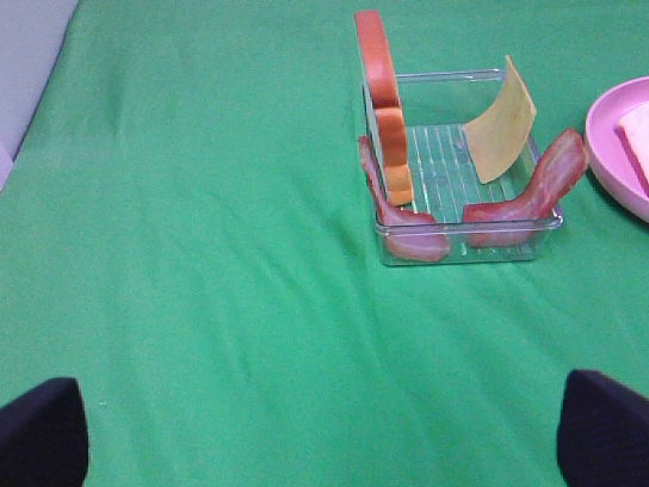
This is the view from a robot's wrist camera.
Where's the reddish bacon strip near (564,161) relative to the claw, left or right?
Right
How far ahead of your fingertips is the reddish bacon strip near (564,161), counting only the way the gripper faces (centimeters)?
31.3 centimeters
